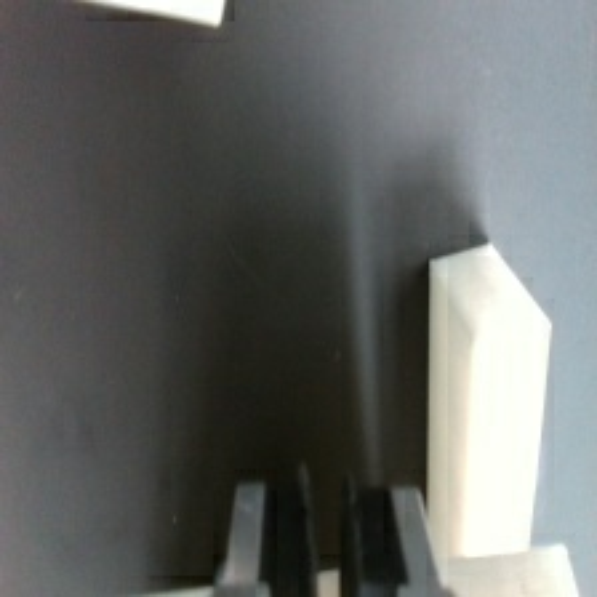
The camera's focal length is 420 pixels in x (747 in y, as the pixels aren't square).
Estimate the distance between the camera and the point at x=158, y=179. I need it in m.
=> 0.118 m
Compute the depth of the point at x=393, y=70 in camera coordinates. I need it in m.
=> 0.119 m
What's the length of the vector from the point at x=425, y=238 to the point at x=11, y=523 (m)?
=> 0.147 m
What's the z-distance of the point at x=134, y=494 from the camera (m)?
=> 0.145 m
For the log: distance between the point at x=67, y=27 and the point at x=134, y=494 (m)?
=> 0.086 m
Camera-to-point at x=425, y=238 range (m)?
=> 0.134 m
